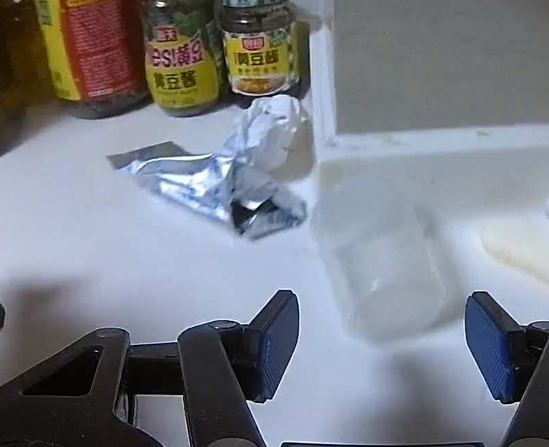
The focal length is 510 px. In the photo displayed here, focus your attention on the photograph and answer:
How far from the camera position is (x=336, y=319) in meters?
0.247

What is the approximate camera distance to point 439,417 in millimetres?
197

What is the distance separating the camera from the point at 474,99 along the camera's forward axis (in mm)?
246

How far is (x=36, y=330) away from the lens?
0.862 ft

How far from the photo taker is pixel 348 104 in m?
0.253

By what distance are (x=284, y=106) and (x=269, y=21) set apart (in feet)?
0.295

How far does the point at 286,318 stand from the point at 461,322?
13.5 centimetres

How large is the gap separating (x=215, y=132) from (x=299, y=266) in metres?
0.172

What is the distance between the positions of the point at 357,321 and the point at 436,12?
0.152 m

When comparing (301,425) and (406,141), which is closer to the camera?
(301,425)

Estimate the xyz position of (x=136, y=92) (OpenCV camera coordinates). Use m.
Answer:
(-0.128, -0.114, 0.444)

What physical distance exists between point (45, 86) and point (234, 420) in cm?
49.2

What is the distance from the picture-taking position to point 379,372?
21.9cm

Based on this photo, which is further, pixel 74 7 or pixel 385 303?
pixel 74 7

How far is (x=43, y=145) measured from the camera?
16.82 inches

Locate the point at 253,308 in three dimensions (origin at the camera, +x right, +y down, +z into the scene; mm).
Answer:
(-11, 42, 259)

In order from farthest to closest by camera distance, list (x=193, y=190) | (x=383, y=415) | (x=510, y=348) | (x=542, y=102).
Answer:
(x=193, y=190) > (x=542, y=102) > (x=383, y=415) > (x=510, y=348)

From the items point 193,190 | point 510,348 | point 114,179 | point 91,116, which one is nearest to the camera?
point 510,348

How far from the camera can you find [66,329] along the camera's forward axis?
0.261 m

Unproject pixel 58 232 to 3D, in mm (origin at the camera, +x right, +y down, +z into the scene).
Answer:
(-147, 9, 327)

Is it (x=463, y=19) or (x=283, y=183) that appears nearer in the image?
(x=463, y=19)

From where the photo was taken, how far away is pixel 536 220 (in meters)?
0.263

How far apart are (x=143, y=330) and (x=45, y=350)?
0.058 meters
